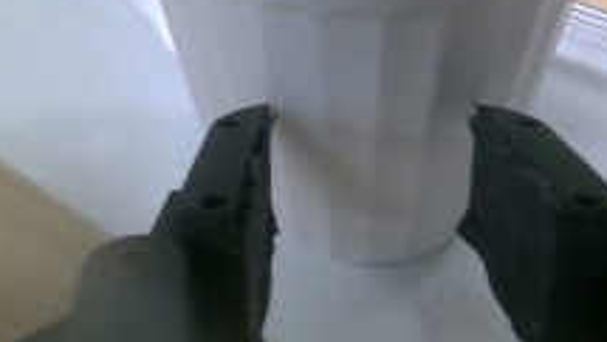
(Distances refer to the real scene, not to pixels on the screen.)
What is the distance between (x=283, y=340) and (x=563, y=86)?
11.8 cm

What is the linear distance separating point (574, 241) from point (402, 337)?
0.286 ft

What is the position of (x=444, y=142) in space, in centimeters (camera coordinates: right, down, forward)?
(2.5, -0.5, 10.9)

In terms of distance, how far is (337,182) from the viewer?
121 millimetres

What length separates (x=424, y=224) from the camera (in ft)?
0.478

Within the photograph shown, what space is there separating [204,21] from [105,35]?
0.145 metres

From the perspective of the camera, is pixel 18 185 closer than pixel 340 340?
No

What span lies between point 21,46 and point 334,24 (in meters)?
0.178

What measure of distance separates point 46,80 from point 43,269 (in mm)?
69

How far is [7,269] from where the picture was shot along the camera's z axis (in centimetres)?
17.8

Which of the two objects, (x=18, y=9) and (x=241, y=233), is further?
(x=18, y=9)

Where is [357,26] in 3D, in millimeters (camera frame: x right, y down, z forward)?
(7, -20, 82)

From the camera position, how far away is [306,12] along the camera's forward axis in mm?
81

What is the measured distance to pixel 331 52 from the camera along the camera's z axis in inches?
3.39

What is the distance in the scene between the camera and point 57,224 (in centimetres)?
18.5

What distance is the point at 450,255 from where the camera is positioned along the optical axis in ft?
0.539

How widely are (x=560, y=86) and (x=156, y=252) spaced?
0.530 ft

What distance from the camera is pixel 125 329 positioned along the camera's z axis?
61 mm

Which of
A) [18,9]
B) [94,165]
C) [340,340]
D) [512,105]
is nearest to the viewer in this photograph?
[512,105]

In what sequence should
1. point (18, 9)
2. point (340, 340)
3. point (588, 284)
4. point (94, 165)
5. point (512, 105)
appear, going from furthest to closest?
point (18, 9) > point (94, 165) > point (340, 340) > point (512, 105) > point (588, 284)

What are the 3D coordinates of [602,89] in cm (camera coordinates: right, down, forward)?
(9.6, -2.6, 19.2)

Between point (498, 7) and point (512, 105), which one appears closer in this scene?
point (498, 7)

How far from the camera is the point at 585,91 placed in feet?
0.629
